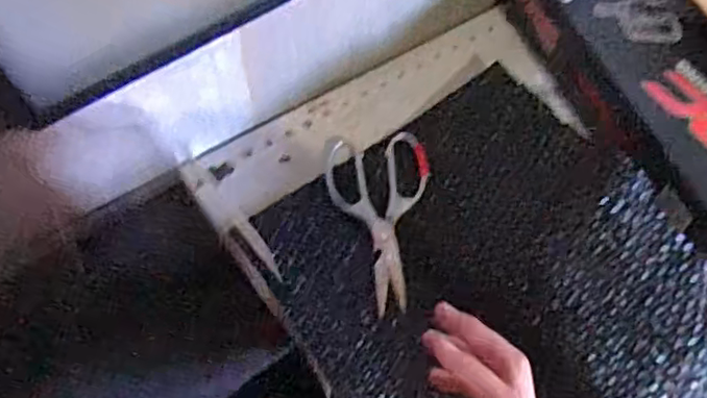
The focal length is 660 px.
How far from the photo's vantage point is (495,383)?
0.329 metres

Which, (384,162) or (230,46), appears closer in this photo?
(230,46)

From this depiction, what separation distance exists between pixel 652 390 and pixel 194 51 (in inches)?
19.96

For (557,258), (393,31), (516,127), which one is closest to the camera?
(557,258)

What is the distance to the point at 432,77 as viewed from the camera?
2.571 feet

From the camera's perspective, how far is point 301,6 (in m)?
0.658

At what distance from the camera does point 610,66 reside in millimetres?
653

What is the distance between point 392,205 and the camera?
0.695 m

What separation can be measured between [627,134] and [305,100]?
36.7cm

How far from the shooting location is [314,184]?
0.719 metres

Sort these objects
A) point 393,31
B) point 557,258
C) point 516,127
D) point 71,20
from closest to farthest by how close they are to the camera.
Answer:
point 71,20 → point 557,258 → point 516,127 → point 393,31

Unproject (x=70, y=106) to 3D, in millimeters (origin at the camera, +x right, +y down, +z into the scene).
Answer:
(-245, -80, 572)

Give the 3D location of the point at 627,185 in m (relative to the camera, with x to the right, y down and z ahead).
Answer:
(0.244, -0.012, 0.589)

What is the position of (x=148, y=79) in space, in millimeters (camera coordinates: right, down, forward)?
(-193, -112, 621)

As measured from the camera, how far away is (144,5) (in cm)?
58.2

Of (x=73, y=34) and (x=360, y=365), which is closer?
(x=73, y=34)

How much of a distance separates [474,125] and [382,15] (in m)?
0.165

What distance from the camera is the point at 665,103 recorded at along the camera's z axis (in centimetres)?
63.1

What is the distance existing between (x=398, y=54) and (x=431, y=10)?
2.62 inches

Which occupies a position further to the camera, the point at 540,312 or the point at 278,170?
the point at 278,170

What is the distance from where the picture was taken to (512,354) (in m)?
0.345

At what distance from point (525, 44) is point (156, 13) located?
424 mm

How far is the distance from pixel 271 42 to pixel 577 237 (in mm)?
355
